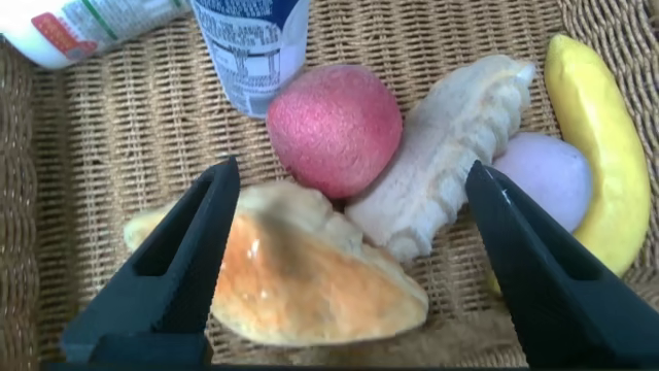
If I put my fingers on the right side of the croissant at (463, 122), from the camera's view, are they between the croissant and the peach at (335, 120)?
no
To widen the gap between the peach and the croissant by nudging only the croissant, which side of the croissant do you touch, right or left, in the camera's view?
left
